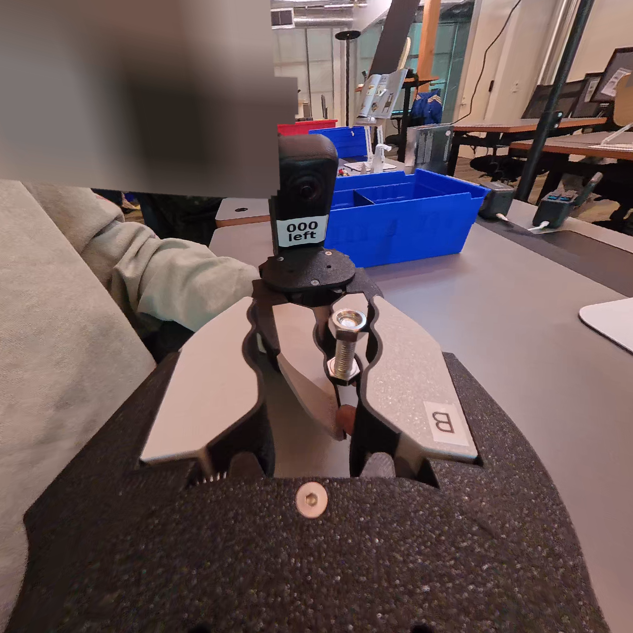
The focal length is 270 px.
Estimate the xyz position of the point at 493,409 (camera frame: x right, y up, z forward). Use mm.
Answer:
(48, -25, 72)

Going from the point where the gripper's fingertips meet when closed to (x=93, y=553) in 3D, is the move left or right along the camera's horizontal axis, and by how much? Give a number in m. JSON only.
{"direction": "left", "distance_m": 0.037}

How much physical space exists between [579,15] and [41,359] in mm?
993

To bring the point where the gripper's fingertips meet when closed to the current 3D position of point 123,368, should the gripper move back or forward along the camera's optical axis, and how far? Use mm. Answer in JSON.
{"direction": "forward", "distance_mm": 94}

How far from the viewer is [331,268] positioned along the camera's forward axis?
0.205 meters

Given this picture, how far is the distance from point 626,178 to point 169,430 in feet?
7.011

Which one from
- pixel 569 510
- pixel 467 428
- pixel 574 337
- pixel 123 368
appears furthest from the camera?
pixel 574 337

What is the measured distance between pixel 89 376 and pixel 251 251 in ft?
1.191

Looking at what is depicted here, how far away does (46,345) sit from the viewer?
0.600 feet

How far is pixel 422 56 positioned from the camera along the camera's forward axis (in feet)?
13.370

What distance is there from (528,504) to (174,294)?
1.019 feet

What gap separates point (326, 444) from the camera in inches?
8.27

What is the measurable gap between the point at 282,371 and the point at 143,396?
3.28 inches

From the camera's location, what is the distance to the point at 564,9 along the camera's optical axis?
3.780 m

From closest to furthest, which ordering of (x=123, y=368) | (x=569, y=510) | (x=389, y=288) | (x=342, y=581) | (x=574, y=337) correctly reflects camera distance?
(x=342, y=581)
(x=569, y=510)
(x=123, y=368)
(x=574, y=337)
(x=389, y=288)

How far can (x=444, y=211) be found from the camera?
1.289ft

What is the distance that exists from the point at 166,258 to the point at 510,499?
351 millimetres

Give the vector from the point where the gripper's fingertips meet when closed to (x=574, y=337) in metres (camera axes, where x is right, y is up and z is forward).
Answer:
(0.279, -0.031, 0.141)

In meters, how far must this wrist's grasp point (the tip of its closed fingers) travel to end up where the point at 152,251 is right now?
0.269

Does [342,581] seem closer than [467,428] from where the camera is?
Yes

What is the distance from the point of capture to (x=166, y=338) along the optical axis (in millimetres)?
298

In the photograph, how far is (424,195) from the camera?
54.0 cm

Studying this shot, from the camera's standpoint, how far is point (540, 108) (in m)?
2.399

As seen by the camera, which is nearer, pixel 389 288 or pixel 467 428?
pixel 467 428

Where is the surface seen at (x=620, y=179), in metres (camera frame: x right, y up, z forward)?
(1.558, 0.699, 1.359)

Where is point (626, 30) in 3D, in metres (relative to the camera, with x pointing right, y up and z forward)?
(3.801, 3.506, 3.252)
